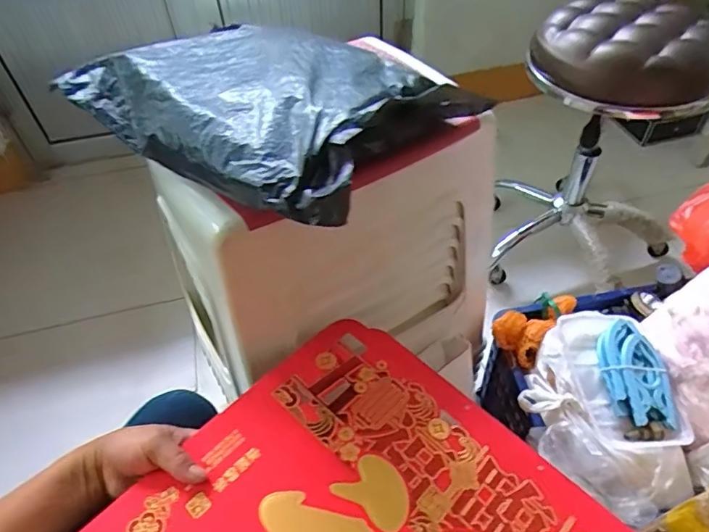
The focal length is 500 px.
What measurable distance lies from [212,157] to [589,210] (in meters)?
1.01

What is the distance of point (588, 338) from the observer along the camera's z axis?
73.2 centimetres

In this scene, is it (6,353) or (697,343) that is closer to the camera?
(697,343)

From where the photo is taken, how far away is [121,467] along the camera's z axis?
1.452 ft

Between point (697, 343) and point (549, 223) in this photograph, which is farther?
point (549, 223)

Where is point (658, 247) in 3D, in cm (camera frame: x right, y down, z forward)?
(72.6, -4.4, 119.4)

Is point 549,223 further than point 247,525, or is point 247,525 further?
point 549,223

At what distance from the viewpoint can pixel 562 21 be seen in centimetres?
90.5

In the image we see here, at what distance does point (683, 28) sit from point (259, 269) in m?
0.85

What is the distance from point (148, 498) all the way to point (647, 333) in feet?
2.37

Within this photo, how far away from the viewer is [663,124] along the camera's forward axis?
1.51 metres

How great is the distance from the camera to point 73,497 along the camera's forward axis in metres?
0.43

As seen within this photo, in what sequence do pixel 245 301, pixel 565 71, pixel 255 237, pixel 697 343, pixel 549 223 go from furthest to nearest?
pixel 549 223 → pixel 565 71 → pixel 697 343 → pixel 245 301 → pixel 255 237

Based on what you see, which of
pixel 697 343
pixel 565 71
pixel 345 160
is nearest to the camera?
pixel 345 160

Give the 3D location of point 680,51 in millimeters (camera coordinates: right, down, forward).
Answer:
(524, -345, 804)

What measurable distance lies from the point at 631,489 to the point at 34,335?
4.098ft

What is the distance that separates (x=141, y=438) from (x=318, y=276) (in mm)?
221

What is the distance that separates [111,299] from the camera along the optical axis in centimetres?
123.9

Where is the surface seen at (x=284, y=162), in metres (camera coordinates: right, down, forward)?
(-0.053, -0.078, 0.379)

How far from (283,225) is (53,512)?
0.31 metres

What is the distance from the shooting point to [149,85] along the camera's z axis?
1.584 ft

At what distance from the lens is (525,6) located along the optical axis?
1478 mm

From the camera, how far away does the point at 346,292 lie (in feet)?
1.82
